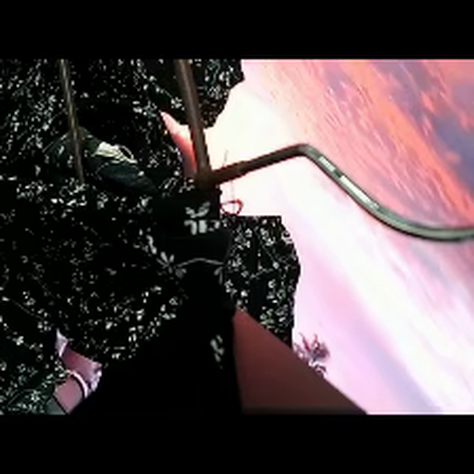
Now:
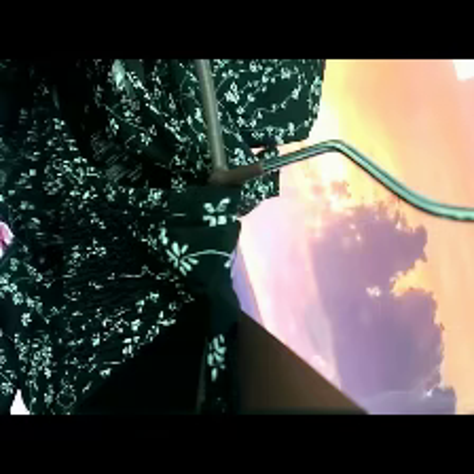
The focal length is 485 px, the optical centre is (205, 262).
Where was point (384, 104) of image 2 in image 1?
out of view
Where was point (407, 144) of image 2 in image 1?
out of view
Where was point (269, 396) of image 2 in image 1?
on the gripper
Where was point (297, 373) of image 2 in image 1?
on the gripper
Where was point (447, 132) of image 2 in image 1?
out of view
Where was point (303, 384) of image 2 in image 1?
on the gripper
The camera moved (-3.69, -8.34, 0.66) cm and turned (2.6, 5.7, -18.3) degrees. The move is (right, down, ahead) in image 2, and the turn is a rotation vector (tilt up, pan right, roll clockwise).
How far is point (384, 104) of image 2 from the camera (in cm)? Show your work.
In image 1: out of view, so can't triangulate
Depth ≈ 58.3 cm
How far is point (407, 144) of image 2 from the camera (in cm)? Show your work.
In image 1: out of view, so can't triangulate
Depth ≈ 59.2 cm
